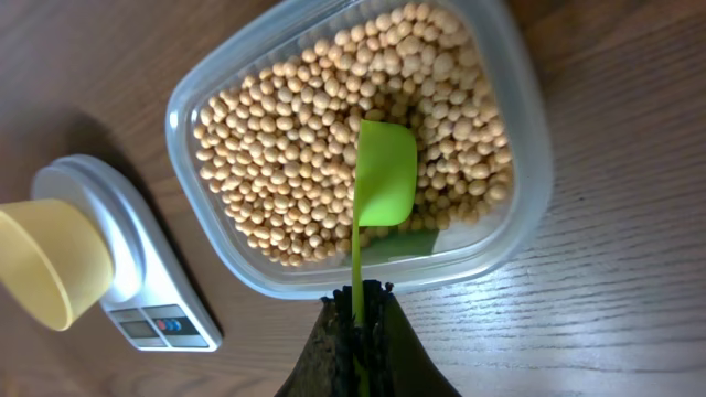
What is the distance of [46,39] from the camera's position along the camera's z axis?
12.15 inches

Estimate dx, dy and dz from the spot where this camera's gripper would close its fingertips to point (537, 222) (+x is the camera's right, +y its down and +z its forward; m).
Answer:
(0.060, -0.027, 0.018)

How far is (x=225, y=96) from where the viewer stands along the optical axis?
0.539ft

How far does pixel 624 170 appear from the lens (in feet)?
0.52

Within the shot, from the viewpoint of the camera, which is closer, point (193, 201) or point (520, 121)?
point (520, 121)

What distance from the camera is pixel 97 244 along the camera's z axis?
304 millimetres

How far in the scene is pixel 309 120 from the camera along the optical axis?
0.16 metres

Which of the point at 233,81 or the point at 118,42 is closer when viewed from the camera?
the point at 233,81

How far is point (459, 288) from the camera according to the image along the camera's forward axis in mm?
220

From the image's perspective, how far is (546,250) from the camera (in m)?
0.19

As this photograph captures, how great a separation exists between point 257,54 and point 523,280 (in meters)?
0.18

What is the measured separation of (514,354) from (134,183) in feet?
1.11

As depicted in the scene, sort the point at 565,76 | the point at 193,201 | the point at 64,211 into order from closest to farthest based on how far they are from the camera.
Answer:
the point at 565,76, the point at 193,201, the point at 64,211

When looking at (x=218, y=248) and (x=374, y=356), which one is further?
(x=218, y=248)

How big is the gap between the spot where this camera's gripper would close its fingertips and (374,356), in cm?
2.9

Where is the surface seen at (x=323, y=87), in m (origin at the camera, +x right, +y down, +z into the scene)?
(-0.011, -0.048, 0.157)

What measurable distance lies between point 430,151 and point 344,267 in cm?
6.7

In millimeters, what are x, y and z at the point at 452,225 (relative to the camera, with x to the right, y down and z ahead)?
(44, 12, 154)

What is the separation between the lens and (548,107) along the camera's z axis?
16.4 centimetres

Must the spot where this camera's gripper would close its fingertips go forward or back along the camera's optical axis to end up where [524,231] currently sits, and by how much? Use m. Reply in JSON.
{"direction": "forward", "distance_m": 0.019}

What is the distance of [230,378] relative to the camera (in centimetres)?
38.1

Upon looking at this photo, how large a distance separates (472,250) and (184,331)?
12.64 inches

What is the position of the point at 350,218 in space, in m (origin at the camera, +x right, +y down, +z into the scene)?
(0.000, 0.011, 0.177)

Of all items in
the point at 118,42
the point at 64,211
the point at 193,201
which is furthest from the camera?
the point at 64,211

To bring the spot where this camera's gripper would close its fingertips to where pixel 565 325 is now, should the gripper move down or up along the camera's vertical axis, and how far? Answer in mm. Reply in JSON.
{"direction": "down", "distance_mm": 37}

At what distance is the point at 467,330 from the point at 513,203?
13.7 centimetres

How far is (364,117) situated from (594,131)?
10.4 centimetres
